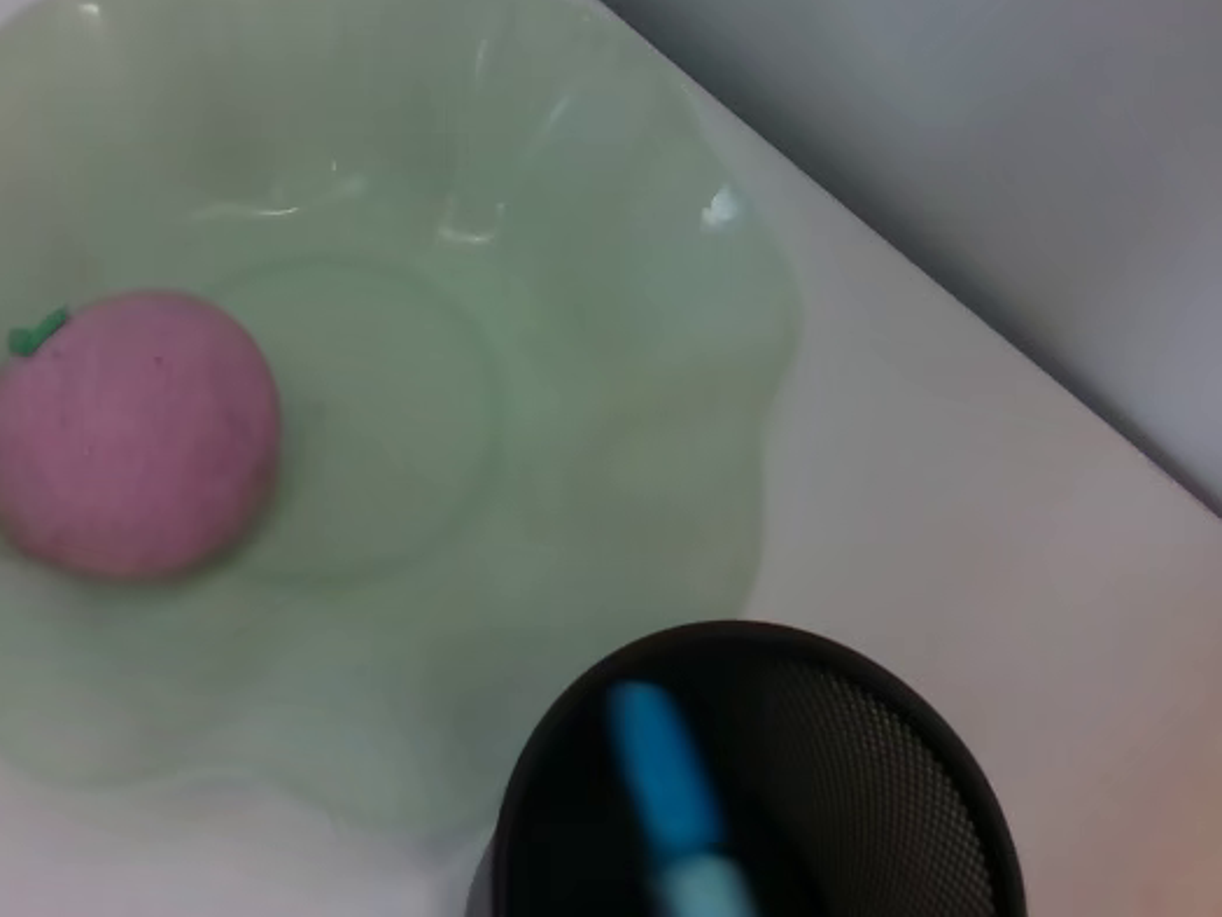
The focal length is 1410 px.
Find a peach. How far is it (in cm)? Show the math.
Location: (129, 430)
Edge pixels: (125, 295), (125, 579)
Size in the image = 579 - 295 = 284 px
Real size ≈ 6.2 cm
Depth = focal length · real size / size in the image = 1410 · 6.2 / 284 = 30.8 cm
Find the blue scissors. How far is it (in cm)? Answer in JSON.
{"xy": [677, 817], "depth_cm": 23.1}
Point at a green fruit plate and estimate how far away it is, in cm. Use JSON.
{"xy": [593, 241], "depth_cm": 36.2}
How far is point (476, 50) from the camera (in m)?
0.360
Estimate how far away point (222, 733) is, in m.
0.319
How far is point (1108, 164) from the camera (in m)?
0.330
